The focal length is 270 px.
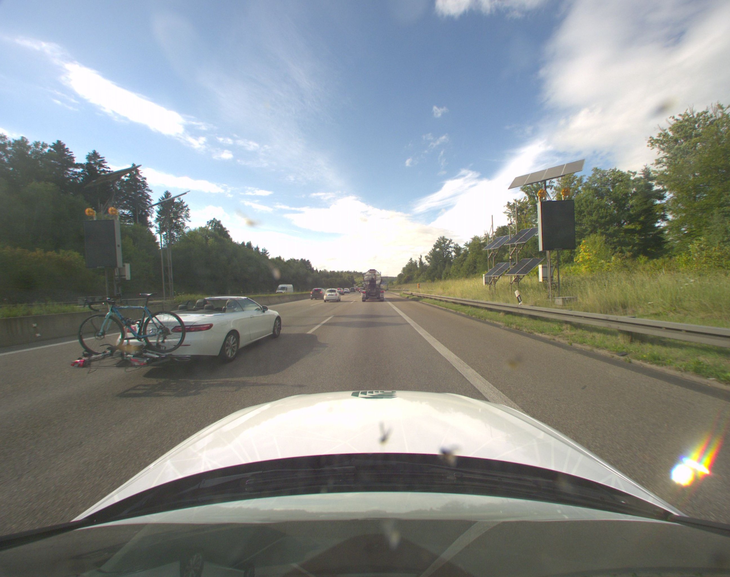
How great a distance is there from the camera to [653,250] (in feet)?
138

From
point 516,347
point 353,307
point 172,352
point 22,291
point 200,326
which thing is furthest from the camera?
point 22,291

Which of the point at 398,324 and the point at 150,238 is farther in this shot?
the point at 150,238

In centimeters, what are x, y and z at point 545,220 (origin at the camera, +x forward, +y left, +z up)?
(1146, -737, 276)

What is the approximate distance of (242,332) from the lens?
6.37 m

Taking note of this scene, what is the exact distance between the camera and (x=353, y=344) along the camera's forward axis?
24.5 ft

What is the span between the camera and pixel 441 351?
251 inches

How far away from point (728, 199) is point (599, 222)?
1212 cm

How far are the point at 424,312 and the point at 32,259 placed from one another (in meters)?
41.6

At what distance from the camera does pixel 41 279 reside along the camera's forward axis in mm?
29960

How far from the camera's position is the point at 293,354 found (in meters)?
6.41

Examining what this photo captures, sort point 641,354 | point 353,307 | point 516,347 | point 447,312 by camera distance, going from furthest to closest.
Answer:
point 353,307
point 447,312
point 516,347
point 641,354

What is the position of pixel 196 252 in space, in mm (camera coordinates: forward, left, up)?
(50248, 31887, 6326)

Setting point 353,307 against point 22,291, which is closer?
point 353,307

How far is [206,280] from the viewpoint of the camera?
5743 centimetres

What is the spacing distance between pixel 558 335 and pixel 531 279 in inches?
386

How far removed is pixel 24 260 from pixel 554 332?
152 ft

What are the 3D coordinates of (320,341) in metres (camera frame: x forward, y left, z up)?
(7.97, 1.45, -1.56)

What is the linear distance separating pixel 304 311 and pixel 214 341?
13123 millimetres

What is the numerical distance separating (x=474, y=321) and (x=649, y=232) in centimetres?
4961

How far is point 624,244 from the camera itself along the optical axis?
3967 centimetres

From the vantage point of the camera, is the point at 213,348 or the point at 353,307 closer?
the point at 213,348

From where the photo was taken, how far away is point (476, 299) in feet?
53.6
